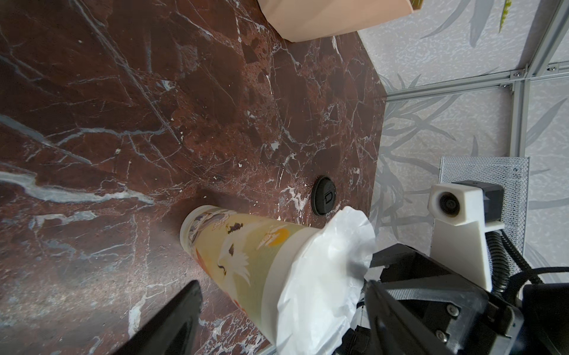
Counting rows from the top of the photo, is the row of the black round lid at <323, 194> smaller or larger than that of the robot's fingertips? Smaller.
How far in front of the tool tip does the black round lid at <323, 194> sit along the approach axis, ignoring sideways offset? Approx. 31.1cm.
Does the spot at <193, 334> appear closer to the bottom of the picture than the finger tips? Yes.
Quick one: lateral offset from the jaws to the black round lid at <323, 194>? 8.9cm to the right.
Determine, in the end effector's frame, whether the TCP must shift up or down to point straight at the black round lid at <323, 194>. Down.
